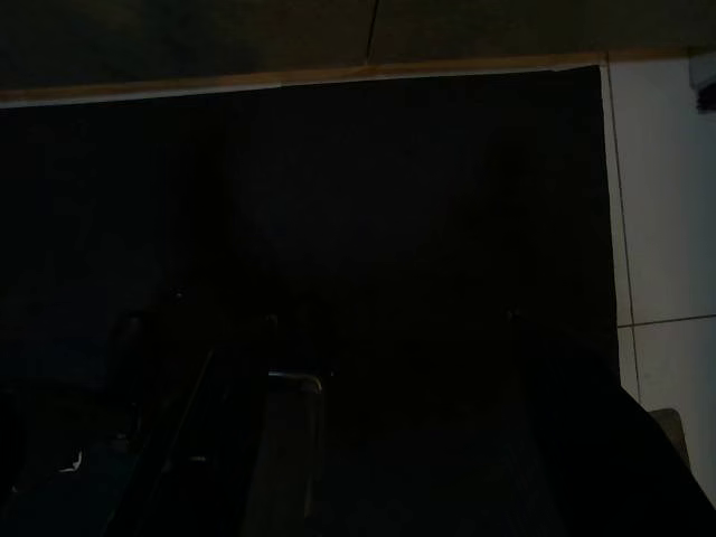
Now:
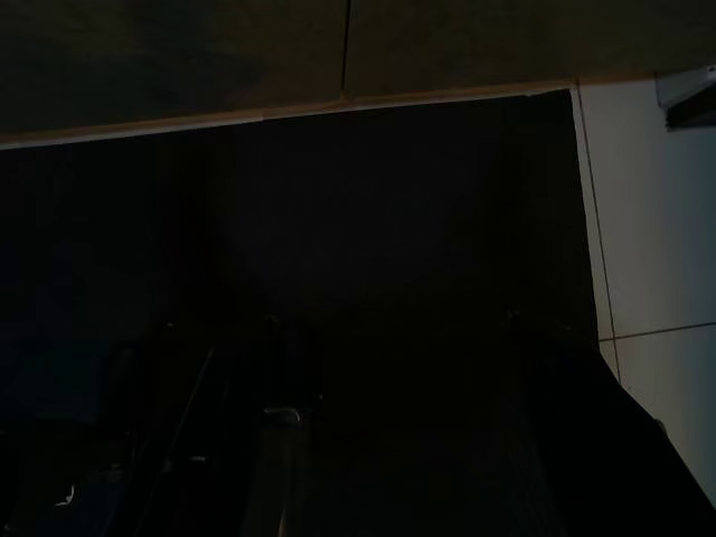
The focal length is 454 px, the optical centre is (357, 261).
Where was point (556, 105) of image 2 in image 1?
[583, 83]
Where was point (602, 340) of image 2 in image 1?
[620, 327]
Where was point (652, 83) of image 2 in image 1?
[685, 62]
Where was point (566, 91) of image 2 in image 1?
[596, 67]
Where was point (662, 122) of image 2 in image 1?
[694, 103]
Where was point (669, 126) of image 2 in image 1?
[700, 108]
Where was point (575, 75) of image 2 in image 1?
[605, 51]
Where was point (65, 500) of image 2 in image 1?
[72, 466]
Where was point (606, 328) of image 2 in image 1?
[625, 313]
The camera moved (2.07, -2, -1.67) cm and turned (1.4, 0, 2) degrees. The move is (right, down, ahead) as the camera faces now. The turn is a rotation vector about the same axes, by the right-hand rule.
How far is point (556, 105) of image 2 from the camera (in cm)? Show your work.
In image 1: (583, 83)
Lens distortion: small
With the camera's turn undone = (583, 83) rotated by (-1.4, 0, -2) degrees = (575, 88)
Shift in x = 575 − 556 = 19 px
Pixels from centre = 575 − 357 = 218 px
Depth = (focal length × move right − pixels from centre × move ahead) / shift = (454 × 2.07 − 218 × (-1.67)) / 19 = (939.78 − (-364.06)) / 19 = 1303.84 / 19 = 68.6 cm
